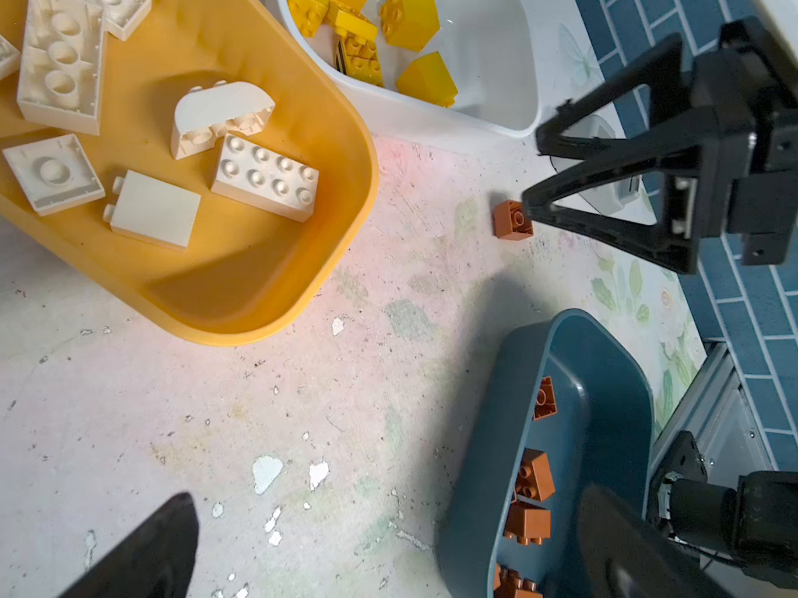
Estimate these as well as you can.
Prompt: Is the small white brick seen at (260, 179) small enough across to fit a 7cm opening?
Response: yes

